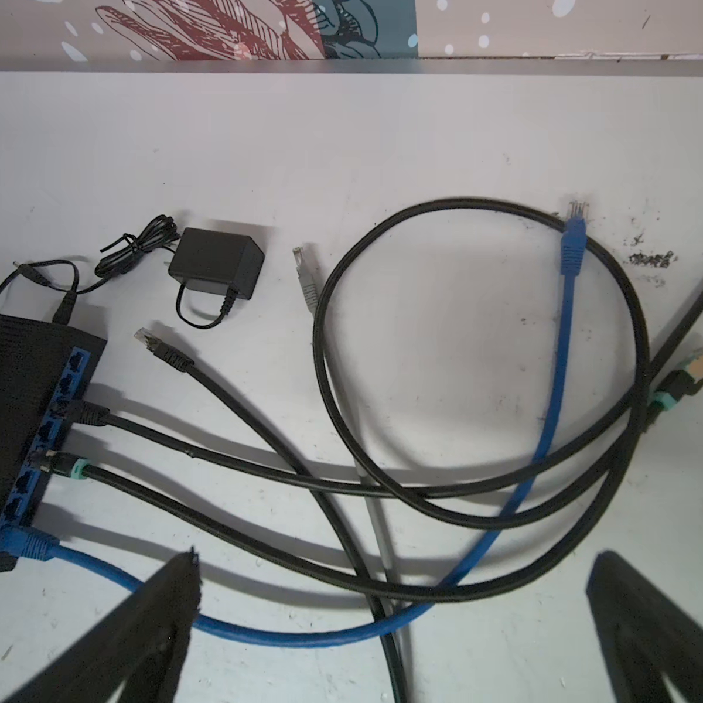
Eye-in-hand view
Operator: Relative to where the hand is now, is the loose black plug seen at 156,341 left or right? Reply in plain English.
Robot: Left, as far as I can tell.
Operator: Estimate the distance from the camera to the loose black plug seen at 156,341. Reply in plain English.
Robot: The loose black plug seen at 156,341 sits about 261 mm away.
